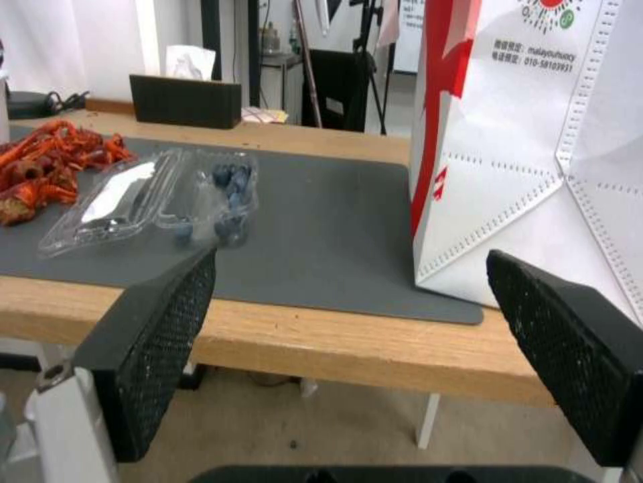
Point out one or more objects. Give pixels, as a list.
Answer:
- container (225,190)

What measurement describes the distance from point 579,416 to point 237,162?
54.1 centimetres

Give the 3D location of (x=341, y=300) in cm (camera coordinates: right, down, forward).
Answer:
(1.6, 3.8, 29.1)

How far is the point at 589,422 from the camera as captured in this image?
0.076m

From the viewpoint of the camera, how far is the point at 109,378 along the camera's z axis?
6.5 centimetres

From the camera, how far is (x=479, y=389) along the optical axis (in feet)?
0.796

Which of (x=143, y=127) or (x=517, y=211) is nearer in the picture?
(x=517, y=211)

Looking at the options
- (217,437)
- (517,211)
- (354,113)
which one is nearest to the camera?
(517,211)

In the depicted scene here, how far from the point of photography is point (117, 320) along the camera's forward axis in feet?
0.254

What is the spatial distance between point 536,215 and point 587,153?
0.047 meters

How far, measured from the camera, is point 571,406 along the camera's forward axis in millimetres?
82

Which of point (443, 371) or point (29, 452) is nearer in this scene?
point (29, 452)

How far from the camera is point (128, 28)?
0.766 metres

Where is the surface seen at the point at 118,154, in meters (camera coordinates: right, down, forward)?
(-0.315, -0.102, 0.498)

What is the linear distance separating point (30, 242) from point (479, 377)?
421 millimetres

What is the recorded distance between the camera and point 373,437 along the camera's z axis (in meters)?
1.124

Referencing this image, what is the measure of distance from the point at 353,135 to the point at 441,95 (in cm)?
55.5

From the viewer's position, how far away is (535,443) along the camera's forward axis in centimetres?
117.8
